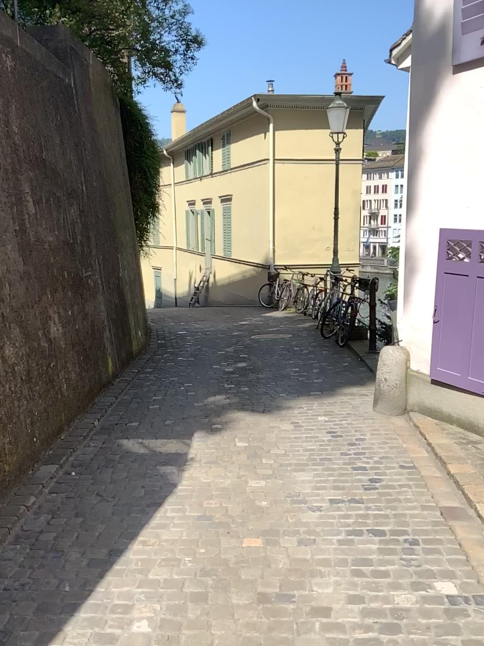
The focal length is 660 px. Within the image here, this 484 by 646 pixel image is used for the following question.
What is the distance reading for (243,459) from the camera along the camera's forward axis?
174 inches

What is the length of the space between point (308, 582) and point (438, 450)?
2002 mm

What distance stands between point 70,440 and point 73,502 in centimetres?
113

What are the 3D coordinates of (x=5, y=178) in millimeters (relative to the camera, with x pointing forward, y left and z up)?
(4409, 1553, 951)

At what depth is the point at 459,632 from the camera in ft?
7.76

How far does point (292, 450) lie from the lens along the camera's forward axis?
4608mm

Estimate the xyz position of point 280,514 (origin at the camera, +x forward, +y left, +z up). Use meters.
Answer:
(3.46, -0.21, -1.02)

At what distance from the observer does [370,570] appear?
283 centimetres

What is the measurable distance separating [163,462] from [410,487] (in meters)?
1.60

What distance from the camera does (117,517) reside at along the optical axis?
345 cm

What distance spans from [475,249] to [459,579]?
100.0 inches

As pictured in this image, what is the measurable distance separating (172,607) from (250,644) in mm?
395

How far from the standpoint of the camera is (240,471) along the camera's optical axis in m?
4.16

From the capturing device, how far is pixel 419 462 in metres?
4.22

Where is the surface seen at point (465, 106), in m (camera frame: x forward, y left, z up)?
(4.67, -1.59, 1.53)

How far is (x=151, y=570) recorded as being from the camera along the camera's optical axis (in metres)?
2.87

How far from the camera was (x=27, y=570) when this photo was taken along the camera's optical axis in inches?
114

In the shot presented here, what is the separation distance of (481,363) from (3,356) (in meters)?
3.15
